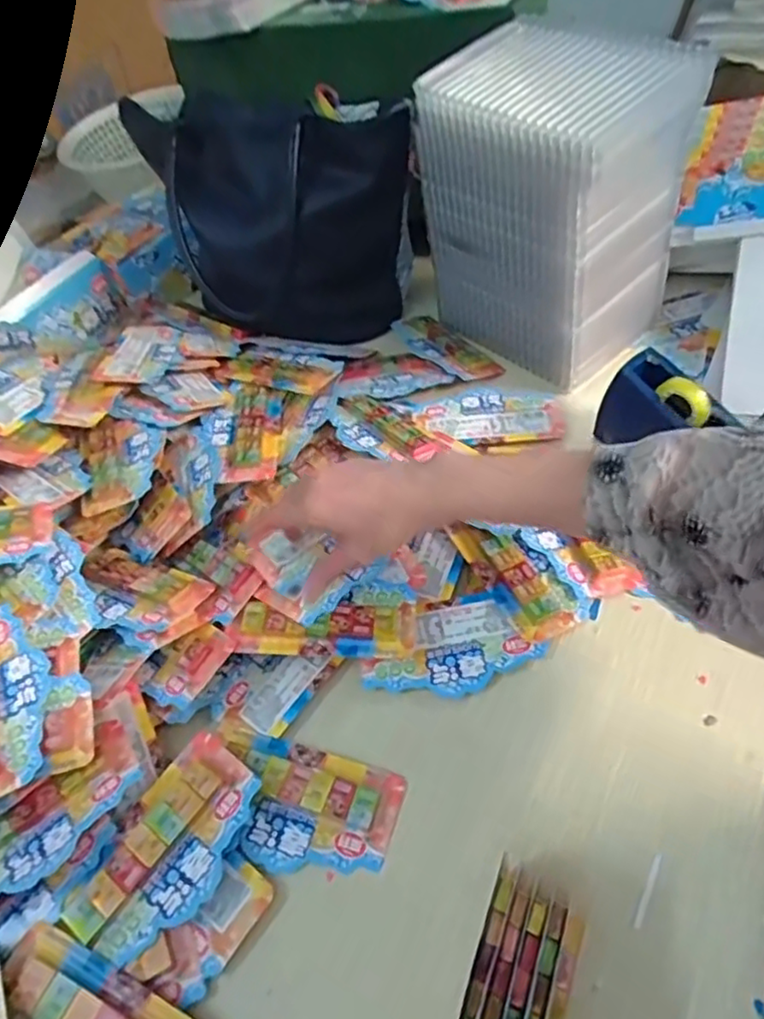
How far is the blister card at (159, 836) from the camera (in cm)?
42.5
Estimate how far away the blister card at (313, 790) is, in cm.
45.0
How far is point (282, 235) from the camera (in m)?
0.651
